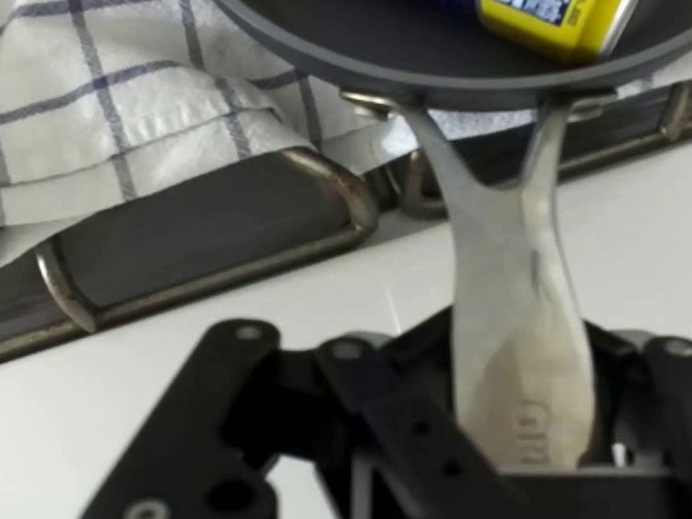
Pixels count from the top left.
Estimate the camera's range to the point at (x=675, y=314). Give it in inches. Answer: 9.3 inches.
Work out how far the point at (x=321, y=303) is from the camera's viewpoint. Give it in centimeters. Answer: 24.3 centimeters.
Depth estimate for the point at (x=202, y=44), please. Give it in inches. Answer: 10.1 inches.
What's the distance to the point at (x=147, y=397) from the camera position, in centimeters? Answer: 23.4 centimeters.
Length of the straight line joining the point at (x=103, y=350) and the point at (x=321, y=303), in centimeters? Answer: 7.6 centimeters.
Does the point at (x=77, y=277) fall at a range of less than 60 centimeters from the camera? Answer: Yes.
